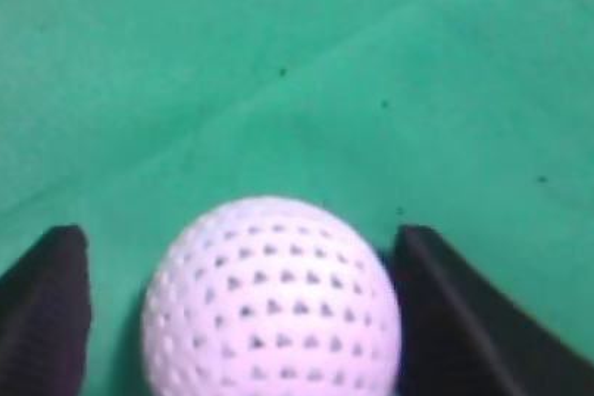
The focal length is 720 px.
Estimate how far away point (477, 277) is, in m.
0.10
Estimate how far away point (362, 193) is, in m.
0.14
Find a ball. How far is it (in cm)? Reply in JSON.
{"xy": [274, 329], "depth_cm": 9.8}
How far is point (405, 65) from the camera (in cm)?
13.7
